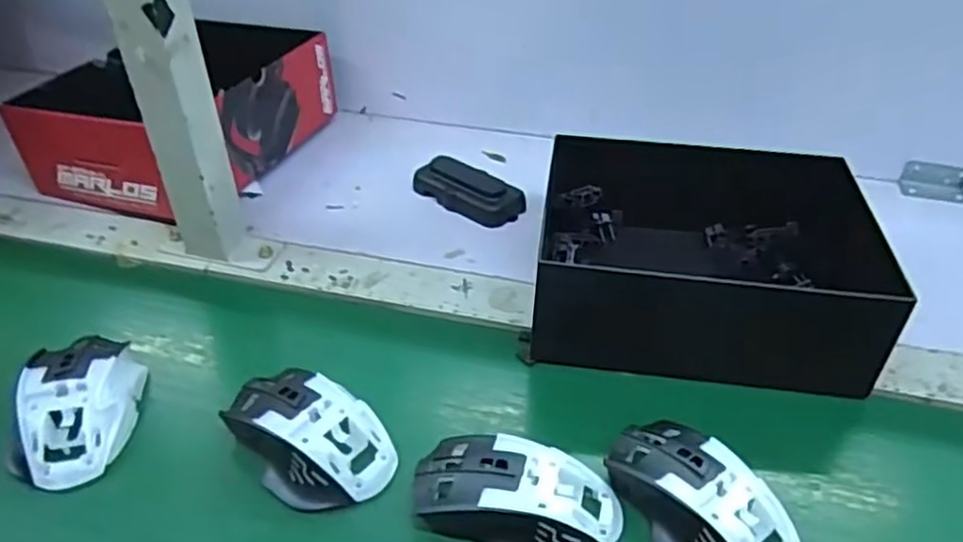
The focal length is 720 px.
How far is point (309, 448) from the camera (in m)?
0.420
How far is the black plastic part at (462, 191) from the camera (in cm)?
65.8
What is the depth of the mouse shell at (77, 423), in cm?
45.5
